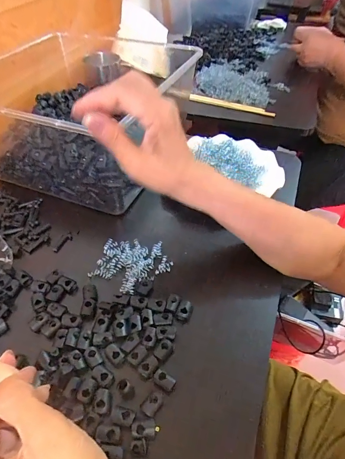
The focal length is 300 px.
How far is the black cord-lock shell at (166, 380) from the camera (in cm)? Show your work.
Edges: (154, 374), (174, 389)
Actual size: about 2.4 cm
Apparent size = sqrt((174 - 154)^2 + (389 - 374)^2) = 25 px
Depth = focal length * actual size / apparent size = 300 * 2.4 / 25 = 28.8 cm
